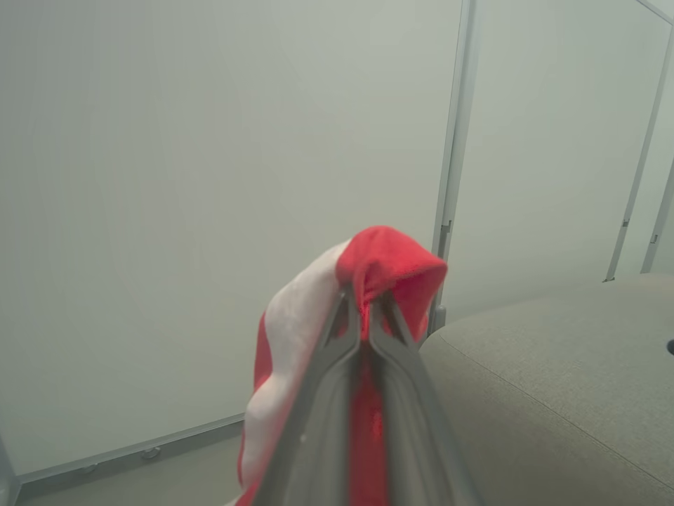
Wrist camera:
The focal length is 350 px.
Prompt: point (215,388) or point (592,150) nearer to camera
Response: Point (215,388)

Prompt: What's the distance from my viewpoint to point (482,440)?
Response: ~51.8 centimetres

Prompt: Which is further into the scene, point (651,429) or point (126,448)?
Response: Point (126,448)

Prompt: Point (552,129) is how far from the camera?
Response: ~96.8 centimetres

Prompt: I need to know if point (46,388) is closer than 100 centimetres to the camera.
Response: Yep

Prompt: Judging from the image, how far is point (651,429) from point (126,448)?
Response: ~87.0 centimetres

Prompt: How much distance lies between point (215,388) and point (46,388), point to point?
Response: ~28.0 centimetres

